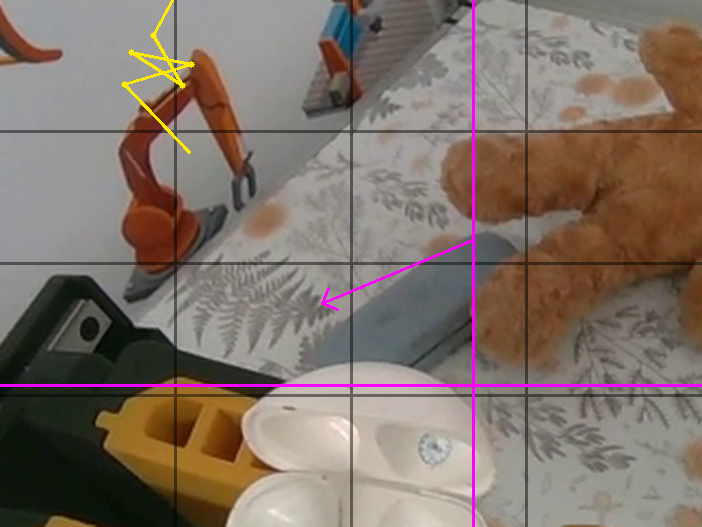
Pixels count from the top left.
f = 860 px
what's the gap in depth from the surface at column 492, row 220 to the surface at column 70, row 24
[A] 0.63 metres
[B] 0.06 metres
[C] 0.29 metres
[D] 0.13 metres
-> [D]
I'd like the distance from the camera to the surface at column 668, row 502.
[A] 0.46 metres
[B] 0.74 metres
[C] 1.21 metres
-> [A]
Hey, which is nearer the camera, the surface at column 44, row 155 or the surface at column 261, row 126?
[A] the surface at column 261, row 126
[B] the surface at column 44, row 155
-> [B]
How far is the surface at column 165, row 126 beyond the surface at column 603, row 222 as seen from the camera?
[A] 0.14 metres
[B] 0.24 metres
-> [B]
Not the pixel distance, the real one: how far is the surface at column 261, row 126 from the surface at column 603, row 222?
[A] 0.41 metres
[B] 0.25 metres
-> [A]
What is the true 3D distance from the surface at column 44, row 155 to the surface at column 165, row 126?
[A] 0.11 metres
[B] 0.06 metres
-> [A]
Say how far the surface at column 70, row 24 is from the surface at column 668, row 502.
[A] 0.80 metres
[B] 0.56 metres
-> [B]
